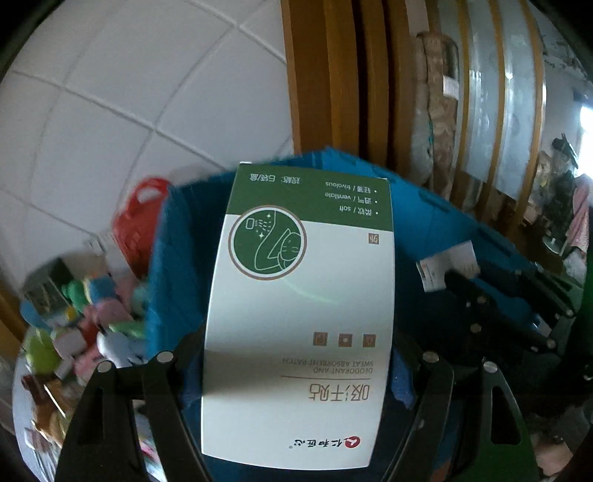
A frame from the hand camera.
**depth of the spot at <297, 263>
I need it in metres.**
Estimated at 0.096 m.

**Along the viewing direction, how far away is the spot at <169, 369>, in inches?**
The camera is 2.6 in from the spot at <169, 369>.

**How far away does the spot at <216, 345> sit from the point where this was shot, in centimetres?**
Depth: 8.5 cm.

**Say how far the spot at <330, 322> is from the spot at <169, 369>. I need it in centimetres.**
My estimate is 6.6 cm.

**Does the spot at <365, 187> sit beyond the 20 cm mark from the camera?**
No

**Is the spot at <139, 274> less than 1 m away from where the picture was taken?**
Yes

